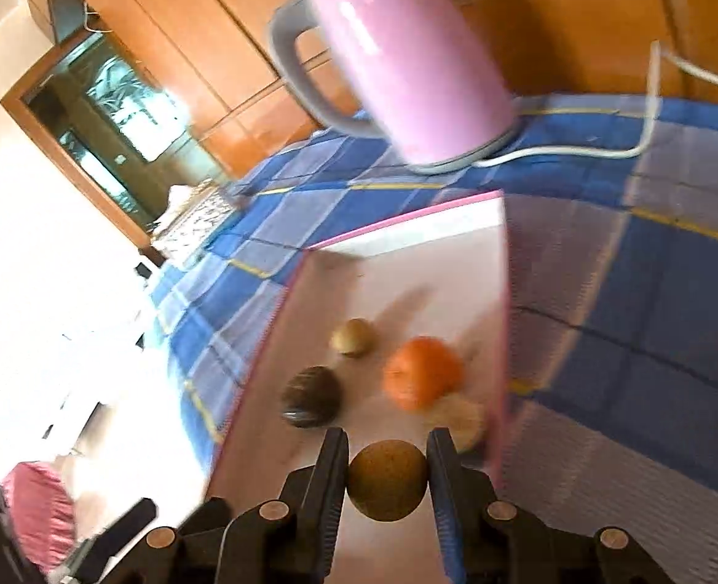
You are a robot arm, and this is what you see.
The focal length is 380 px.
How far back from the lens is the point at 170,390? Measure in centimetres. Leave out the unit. 44.0
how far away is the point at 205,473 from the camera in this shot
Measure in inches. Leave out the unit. 11.7
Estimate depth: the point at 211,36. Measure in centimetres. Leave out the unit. 75.9
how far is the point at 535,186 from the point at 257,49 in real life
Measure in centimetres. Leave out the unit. 74.8
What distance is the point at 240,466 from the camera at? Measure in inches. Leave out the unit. 9.7
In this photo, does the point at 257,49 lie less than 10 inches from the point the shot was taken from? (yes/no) no
